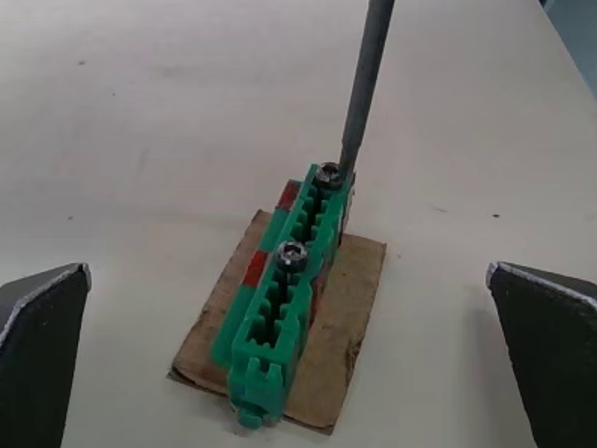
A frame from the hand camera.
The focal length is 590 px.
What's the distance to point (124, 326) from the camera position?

10.0 cm

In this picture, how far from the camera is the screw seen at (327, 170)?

10.2 cm

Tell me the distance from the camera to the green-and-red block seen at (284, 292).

8.8 cm

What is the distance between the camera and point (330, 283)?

10.6 cm

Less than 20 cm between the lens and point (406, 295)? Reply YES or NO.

YES

